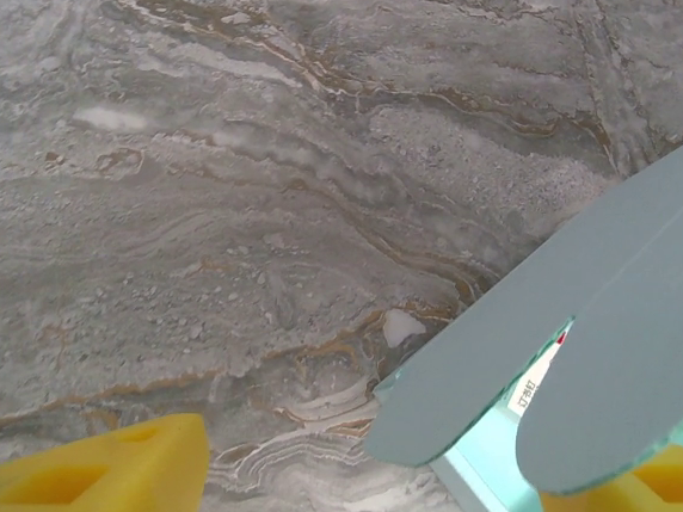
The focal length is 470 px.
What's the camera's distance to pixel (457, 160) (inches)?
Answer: approx. 10.9 inches
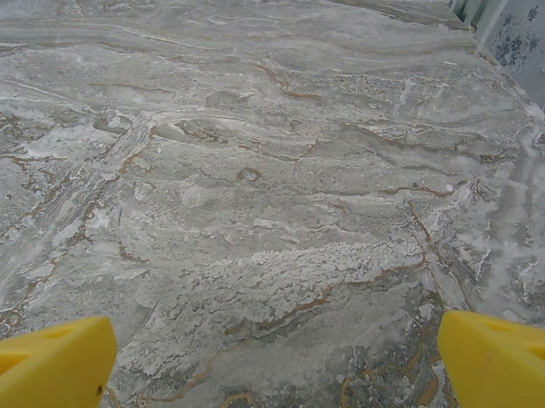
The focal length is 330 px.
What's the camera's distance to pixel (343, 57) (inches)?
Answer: approx. 11.6 inches
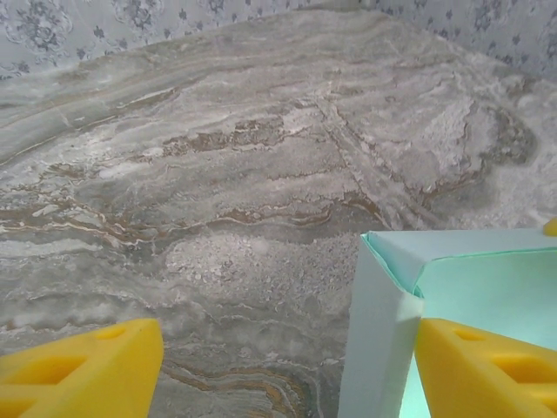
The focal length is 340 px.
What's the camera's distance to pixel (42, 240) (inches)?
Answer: approx. 9.1 inches
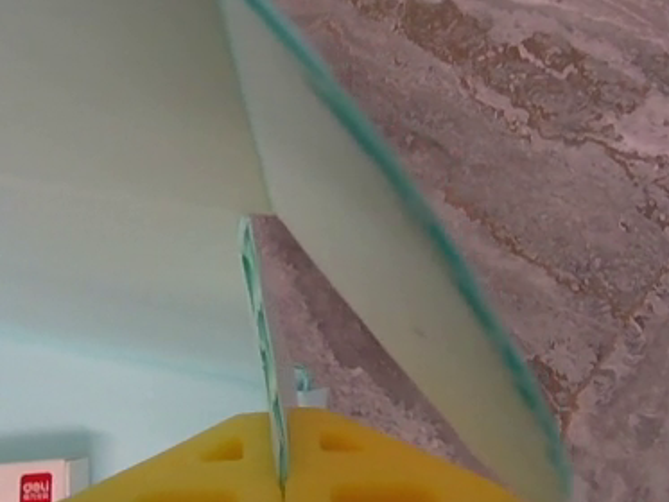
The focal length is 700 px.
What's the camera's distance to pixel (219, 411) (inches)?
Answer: approx. 8.1 inches
